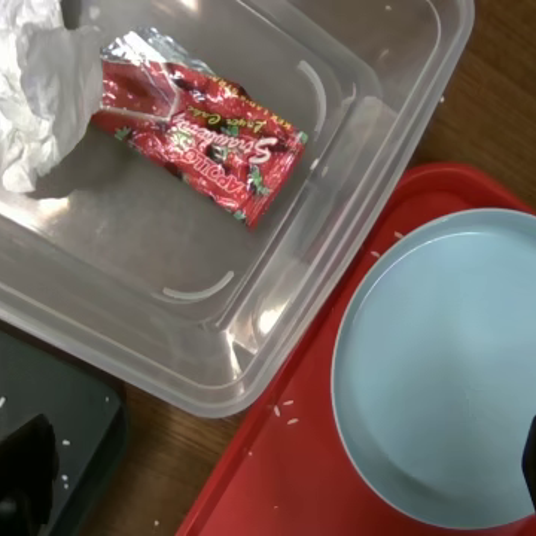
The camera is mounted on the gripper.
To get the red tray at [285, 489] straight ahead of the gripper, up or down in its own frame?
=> Down
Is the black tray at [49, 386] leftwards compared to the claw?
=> Yes
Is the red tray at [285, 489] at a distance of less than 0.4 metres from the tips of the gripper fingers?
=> Yes
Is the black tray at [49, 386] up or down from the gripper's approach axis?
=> Down
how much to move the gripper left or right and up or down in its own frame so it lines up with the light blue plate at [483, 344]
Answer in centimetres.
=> Right 12 centimetres; down 10 centimetres
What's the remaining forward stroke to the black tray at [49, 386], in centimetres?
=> About 13 centimetres
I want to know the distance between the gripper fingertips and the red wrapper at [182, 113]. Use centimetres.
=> About 18 centimetres
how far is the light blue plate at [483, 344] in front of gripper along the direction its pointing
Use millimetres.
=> About 174 millimetres
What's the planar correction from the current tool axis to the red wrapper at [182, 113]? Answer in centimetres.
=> Left 5 centimetres; up 4 centimetres
